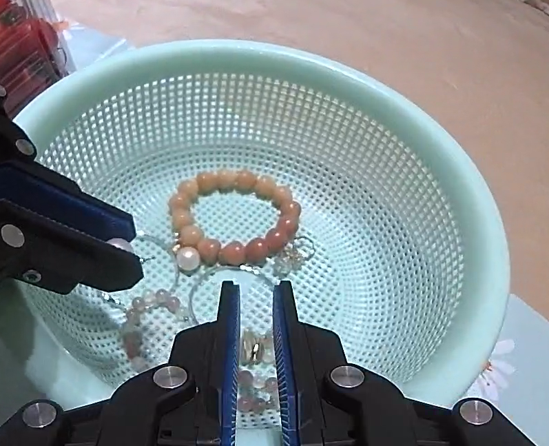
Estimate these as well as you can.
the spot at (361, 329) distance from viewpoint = 203 millimeters
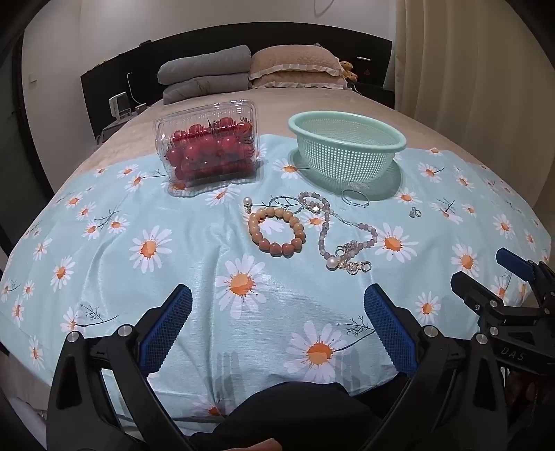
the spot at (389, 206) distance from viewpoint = 286 millimeters
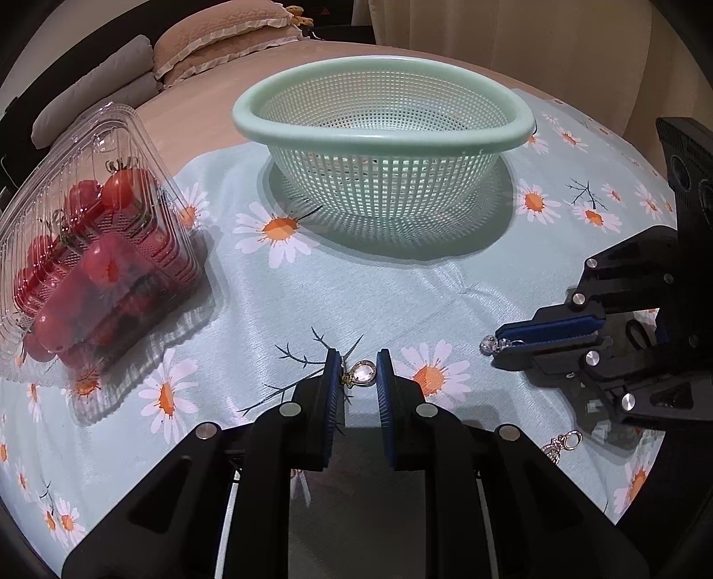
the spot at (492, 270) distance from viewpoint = 154 millimeters
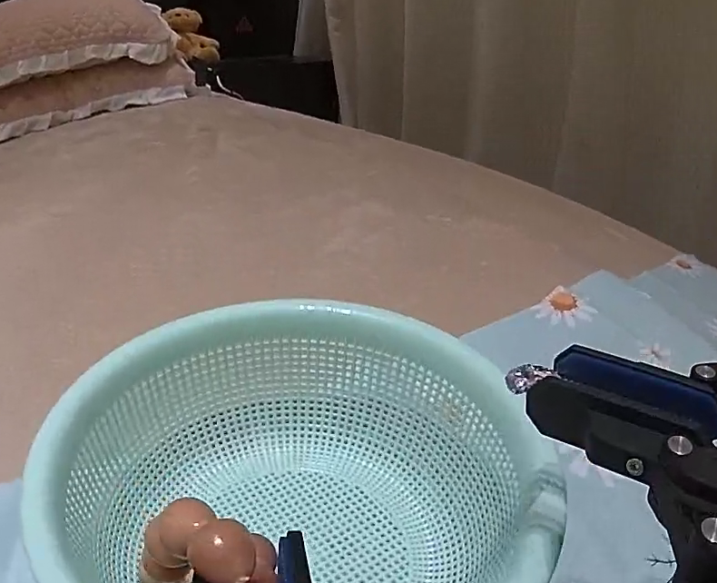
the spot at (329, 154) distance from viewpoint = 812 millimeters
